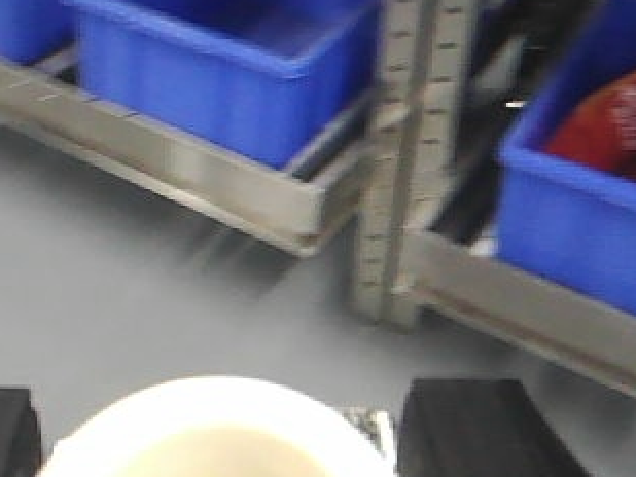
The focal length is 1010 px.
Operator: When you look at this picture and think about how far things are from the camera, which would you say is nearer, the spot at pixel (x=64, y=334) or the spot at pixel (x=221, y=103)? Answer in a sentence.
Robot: The nearer one is the spot at pixel (x=221, y=103).
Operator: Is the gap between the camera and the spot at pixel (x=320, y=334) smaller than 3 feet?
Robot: no
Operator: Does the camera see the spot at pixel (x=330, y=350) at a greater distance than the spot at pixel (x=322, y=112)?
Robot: yes
